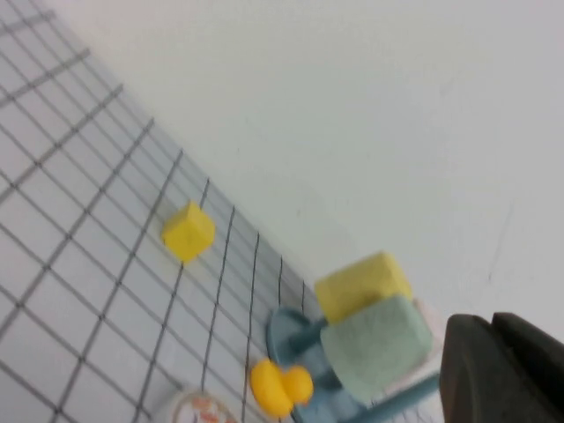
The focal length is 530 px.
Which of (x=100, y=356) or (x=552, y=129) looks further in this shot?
(x=552, y=129)

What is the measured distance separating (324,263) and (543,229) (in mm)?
298

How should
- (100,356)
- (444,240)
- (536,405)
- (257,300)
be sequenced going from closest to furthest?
(536,405), (100,356), (257,300), (444,240)

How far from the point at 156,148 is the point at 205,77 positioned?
101 mm

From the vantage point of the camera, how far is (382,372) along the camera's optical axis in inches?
19.08

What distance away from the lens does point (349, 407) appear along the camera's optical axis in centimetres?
59.2

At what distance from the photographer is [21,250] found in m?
0.336

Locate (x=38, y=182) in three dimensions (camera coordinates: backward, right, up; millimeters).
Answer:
(-389, -177, 24)

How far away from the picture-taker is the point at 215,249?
0.579 metres

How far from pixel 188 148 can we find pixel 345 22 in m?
0.238

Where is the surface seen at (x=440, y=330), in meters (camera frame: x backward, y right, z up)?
(-0.544, 0.157, -0.116)

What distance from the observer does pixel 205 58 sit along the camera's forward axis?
61.1 cm

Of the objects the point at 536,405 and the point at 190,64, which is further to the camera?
the point at 190,64

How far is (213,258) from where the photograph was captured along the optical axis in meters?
0.561

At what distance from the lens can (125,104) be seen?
0.598 metres

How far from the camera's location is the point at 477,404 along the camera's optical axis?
8.8 cm

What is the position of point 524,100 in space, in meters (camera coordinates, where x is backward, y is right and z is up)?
(-0.641, 0.285, 0.138)

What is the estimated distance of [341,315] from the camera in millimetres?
548

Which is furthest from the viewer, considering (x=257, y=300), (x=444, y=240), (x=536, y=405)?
(x=444, y=240)

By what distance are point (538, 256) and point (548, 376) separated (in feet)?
2.398

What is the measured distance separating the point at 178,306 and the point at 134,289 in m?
0.050

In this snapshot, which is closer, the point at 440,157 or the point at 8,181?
the point at 8,181

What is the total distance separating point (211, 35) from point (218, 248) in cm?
23.7
